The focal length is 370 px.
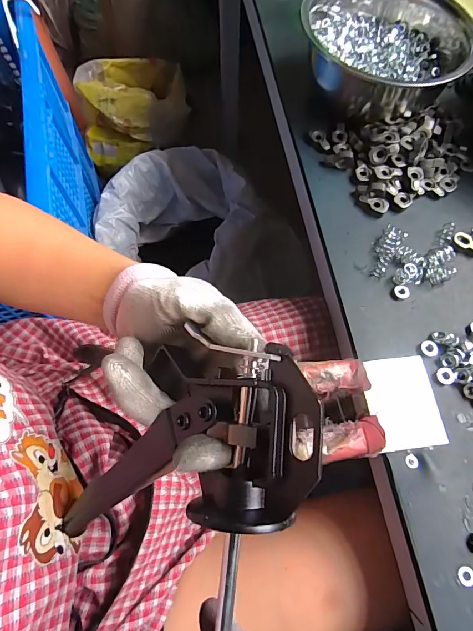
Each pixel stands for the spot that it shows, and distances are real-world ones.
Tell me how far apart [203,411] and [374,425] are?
15.7 cm

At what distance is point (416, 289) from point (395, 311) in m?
0.03

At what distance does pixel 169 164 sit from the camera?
0.82m

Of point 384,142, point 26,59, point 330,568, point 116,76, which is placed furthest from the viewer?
point 116,76

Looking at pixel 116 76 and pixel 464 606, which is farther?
pixel 116 76

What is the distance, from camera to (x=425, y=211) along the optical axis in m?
0.39

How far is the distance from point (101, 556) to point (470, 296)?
39.1cm

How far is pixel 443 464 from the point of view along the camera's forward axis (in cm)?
28.3

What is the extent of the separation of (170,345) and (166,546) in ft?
0.66

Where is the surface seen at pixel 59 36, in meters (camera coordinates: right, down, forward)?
(-0.573, -0.905, 1.289)

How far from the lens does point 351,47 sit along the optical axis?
1.435ft

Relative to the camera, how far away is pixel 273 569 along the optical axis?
30.7cm

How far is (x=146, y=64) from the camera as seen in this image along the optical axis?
40.22 inches

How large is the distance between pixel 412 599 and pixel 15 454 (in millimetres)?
310

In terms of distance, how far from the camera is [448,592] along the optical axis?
248 millimetres

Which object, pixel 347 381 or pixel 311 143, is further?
pixel 311 143

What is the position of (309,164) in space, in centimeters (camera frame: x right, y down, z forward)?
(8.1, -16.1, 41.0)

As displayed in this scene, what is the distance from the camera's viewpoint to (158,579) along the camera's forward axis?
0.30m

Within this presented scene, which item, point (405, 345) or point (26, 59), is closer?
point (405, 345)

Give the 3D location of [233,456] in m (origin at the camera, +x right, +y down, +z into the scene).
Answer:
(-0.001, 0.064, 0.165)

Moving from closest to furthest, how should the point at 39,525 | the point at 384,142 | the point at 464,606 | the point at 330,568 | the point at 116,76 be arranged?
the point at 39,525, the point at 464,606, the point at 330,568, the point at 384,142, the point at 116,76

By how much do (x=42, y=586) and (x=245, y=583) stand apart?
0.562 ft

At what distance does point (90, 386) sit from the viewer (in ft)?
1.17
